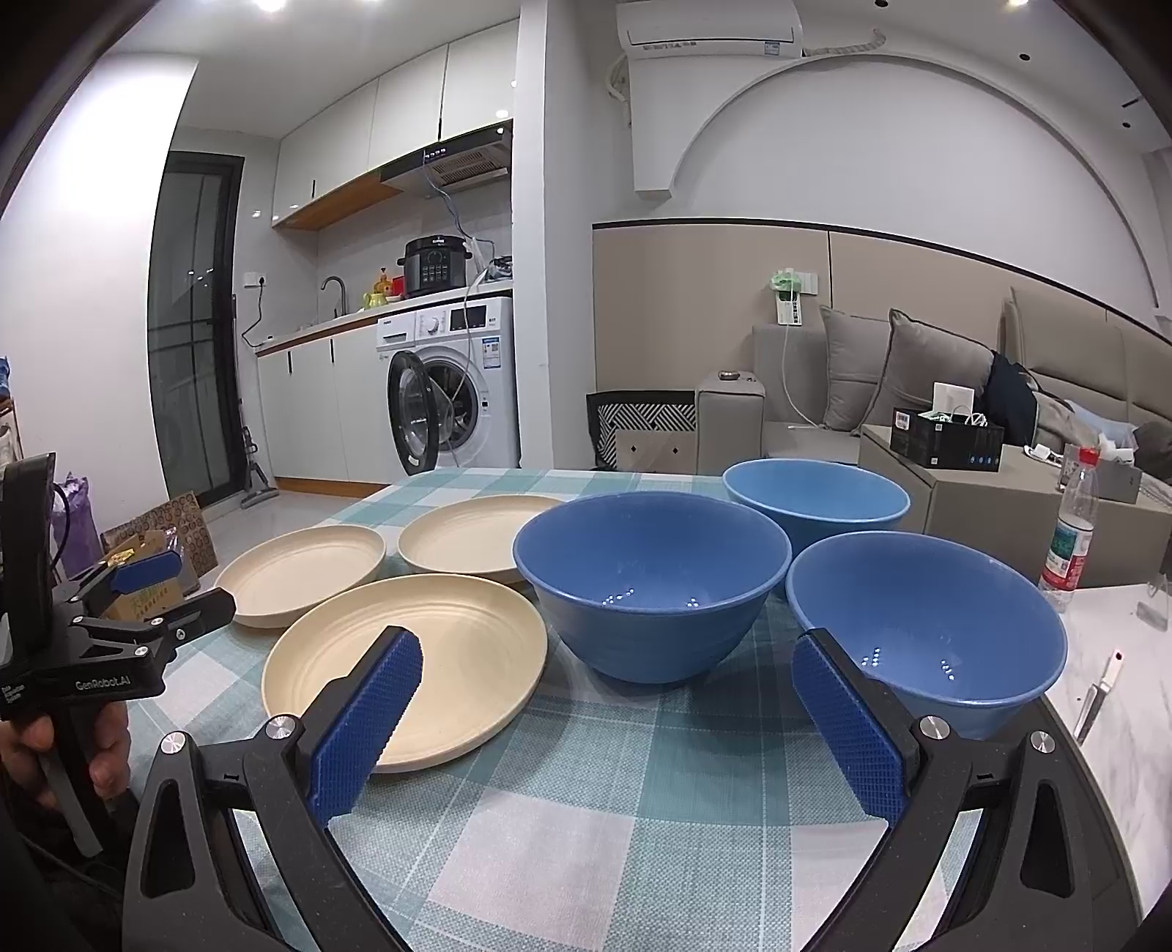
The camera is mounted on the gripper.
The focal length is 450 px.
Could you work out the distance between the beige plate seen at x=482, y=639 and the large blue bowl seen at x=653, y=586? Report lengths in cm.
about 13.0cm
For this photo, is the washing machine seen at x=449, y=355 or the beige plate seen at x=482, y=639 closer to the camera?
the beige plate
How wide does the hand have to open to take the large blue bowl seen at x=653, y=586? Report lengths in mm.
about 117mm
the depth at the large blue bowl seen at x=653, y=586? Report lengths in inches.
about 13.0in
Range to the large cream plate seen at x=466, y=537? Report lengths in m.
about 0.475m
